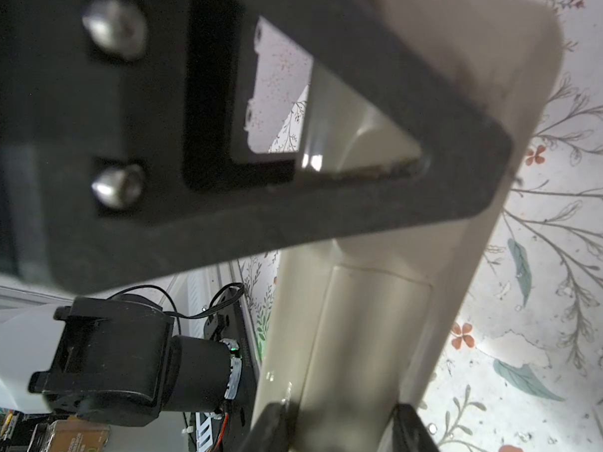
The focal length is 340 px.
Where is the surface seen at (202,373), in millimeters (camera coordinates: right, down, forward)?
(-86, 124, 311)

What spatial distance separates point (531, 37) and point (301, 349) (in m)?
0.08

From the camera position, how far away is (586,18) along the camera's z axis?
0.578ft

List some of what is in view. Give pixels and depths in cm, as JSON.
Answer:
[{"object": "cover", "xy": [362, 346], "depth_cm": 8.0}, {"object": "remote", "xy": [497, 44], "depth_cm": 5.7}]

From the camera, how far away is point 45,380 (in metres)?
0.24

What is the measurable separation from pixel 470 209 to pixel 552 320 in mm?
128

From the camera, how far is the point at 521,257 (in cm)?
16.4

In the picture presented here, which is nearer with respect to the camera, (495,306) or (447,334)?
(447,334)

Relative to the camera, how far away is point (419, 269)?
0.07m

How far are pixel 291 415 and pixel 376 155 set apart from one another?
6.9cm

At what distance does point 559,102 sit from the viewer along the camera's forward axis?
0.571 feet

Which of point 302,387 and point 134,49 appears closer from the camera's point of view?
point 134,49

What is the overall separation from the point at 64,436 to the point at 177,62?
0.76 m

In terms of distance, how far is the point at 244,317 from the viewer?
0.39 meters

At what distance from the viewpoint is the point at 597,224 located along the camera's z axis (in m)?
0.14

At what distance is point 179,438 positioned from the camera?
1.356 ft

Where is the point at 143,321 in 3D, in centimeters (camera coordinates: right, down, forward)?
(-12.5, 7.2, 28.6)

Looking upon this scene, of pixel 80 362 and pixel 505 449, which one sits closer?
pixel 505 449
